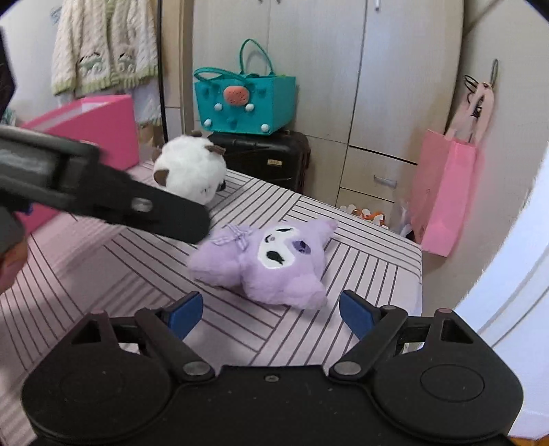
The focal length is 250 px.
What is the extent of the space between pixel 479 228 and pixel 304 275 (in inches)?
16.88

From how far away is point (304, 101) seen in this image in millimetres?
865

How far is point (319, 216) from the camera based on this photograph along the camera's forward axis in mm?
275

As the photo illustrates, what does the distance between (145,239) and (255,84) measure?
0.68 metres

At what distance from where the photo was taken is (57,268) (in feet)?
0.61

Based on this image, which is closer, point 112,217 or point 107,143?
point 112,217

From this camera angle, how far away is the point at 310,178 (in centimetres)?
105.7

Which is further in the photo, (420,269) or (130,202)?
(420,269)

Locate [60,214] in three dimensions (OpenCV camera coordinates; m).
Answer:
(-0.273, -0.030, 0.248)

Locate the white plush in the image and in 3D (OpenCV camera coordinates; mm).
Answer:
(192, 172), at (-75, -63, 232)

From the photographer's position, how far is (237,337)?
163 millimetres

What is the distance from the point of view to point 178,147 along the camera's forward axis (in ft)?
0.78

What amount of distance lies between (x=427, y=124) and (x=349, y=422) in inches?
39.06

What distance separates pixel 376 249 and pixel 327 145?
2.630ft

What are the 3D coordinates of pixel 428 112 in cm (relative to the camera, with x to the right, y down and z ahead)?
(56.2, -44.8, 70.5)

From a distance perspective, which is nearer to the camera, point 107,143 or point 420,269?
point 420,269

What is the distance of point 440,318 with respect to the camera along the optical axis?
0.244 ft

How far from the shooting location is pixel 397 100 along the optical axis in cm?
73.1
